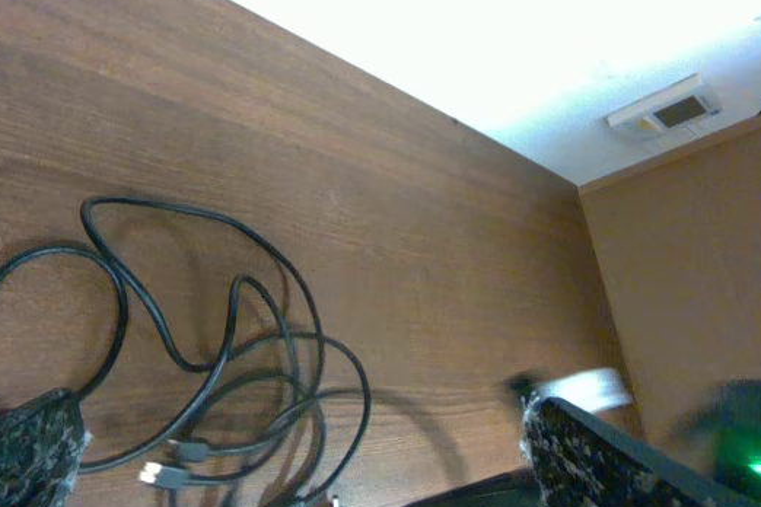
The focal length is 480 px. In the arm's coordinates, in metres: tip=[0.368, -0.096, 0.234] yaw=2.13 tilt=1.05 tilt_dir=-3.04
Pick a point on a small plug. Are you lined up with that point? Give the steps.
Small plug: at (165, 477)
Spot straight below the gripper: (56, 449)
Offset right in the picture ≈ 0.068 m
Offset up in the picture ≈ -0.014 m
Picture right, in the arm's axes = (cos(yaw), sin(yaw)) = (cos(2.13), sin(2.13)) = (-0.531, 0.848)
Picture up, in the arm's axes = (-sin(yaw), cos(yaw)) = (-0.848, -0.531)
Move = offset right * picture right + offset up * picture up = 0.068 * (-0.531, 0.848) + (-0.014) * (-0.848, -0.531) = (-0.024, 0.065) m
New position = tip + move = (0.368, -0.096) + (-0.024, 0.065) = (0.344, -0.031) m
Length of the move = sqrt((-0.024)^2 + 0.065^2) = 0.069 m
Lined up (within 0.02 m)? 0.069 >= 0.02, so no
